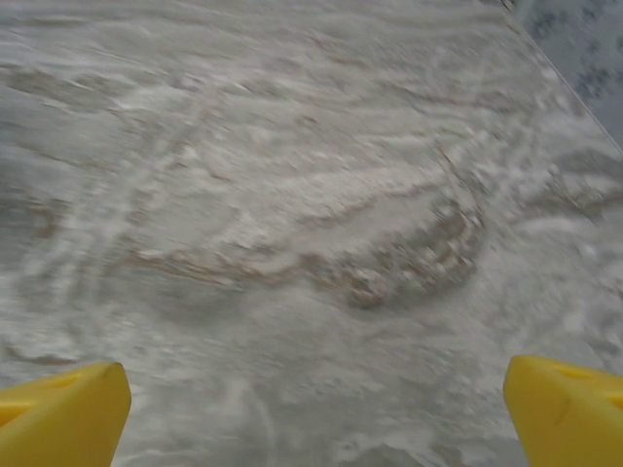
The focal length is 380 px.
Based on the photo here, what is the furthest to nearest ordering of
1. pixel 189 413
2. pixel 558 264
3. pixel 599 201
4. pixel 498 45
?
pixel 498 45
pixel 599 201
pixel 558 264
pixel 189 413

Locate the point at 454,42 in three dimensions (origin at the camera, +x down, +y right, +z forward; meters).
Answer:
(-0.185, 0.136, 0.364)

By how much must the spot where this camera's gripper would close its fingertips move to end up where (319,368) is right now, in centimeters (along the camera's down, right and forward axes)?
(2.8, 0.2, 8.7)

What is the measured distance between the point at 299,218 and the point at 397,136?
0.347 ft

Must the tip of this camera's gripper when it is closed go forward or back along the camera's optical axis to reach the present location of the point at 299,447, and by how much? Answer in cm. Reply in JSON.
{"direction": "forward", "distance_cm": 6.8}

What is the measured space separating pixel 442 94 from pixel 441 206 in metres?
0.123

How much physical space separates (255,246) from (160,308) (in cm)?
6.0

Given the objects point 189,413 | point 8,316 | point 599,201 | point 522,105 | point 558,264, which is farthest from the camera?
point 522,105

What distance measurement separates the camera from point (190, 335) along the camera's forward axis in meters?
0.186

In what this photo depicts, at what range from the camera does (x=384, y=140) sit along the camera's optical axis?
0.904 feet

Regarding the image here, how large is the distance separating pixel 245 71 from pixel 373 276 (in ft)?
0.693

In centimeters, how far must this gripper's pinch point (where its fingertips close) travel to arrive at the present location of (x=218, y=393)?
9.7

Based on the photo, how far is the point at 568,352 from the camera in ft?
0.627

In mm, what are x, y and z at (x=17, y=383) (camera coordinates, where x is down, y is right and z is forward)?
(67, -133, 169)

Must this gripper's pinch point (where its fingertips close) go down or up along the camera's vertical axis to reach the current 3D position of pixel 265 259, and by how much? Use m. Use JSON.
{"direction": "up", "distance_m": 0.021}

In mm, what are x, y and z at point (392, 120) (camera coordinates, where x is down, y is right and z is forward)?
(-87, 61, 290)

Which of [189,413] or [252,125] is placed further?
[252,125]

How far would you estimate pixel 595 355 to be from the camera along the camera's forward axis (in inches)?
7.51

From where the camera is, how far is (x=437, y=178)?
257mm

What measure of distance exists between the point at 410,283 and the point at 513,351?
0.198 feet

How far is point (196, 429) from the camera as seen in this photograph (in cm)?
16.3

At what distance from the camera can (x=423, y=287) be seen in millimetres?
208

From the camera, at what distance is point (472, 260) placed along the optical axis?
0.722 ft

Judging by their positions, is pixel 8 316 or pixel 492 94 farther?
pixel 492 94

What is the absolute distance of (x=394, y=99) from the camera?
1.001 ft

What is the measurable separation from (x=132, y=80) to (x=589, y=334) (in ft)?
1.161

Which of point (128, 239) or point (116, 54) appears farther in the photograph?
point (116, 54)
